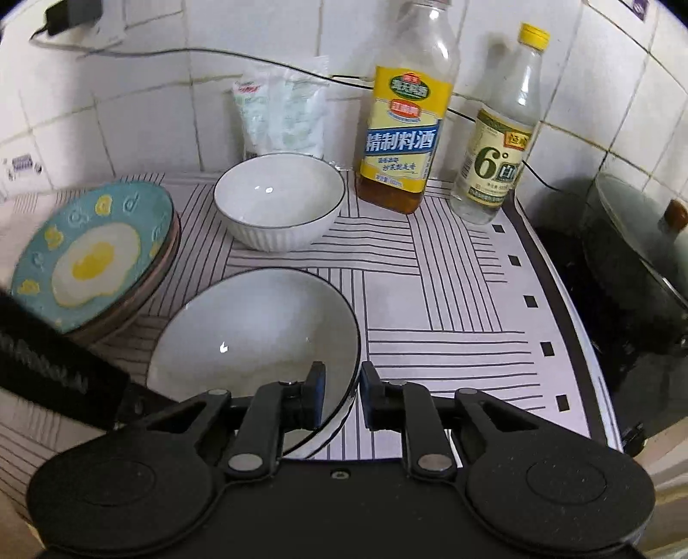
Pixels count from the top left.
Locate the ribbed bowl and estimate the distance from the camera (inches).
column 280, row 207, 13 inches
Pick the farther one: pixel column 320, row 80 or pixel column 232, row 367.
pixel column 320, row 80
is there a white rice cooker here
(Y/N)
N
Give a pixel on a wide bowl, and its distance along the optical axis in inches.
column 258, row 331, 7 inches
